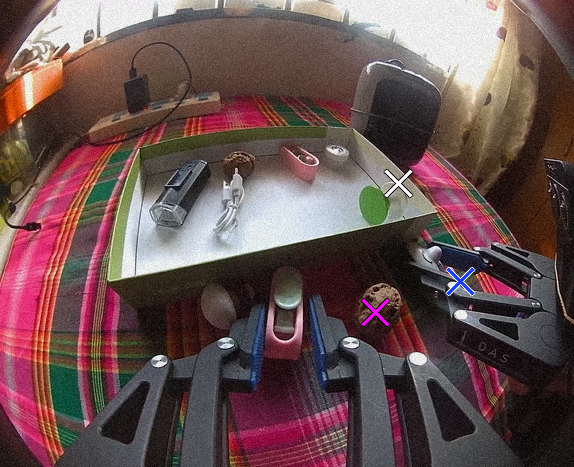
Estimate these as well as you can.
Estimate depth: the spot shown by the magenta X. about 108 millimeters
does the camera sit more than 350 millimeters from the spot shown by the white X no
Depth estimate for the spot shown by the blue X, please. about 106 millimeters
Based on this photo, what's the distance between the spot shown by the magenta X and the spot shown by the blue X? about 62 millimeters
